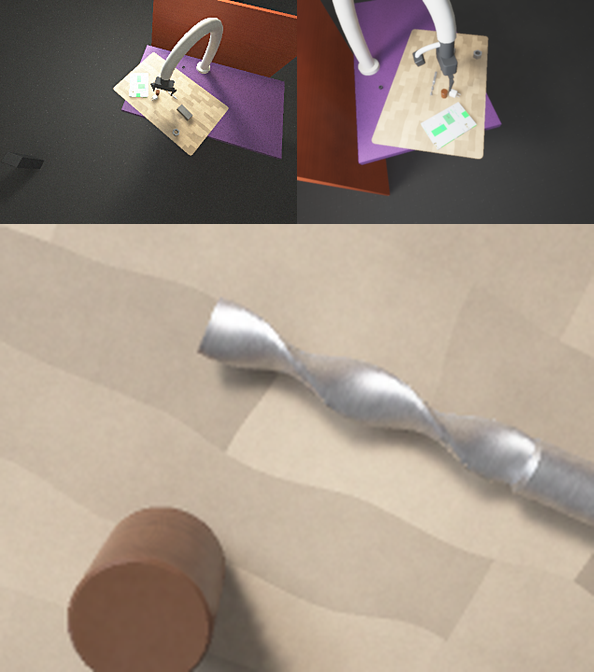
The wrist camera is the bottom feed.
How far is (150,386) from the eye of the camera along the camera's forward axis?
19.0cm

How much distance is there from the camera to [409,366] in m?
0.189

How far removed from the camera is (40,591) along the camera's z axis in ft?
0.656

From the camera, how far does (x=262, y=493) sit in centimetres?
19.5

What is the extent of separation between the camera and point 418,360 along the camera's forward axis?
18.8 cm
